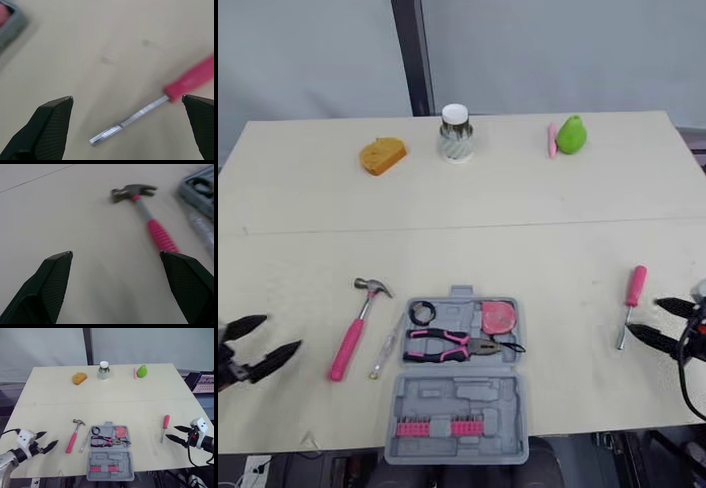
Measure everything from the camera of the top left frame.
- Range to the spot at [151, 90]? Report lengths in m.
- 0.174 meters.
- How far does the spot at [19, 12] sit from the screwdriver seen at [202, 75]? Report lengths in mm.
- 243 millimeters.
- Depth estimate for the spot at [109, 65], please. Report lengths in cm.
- 19.7 centimeters.
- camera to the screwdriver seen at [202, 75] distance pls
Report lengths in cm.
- 15.5 centimeters.
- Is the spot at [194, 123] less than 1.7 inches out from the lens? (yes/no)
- No.
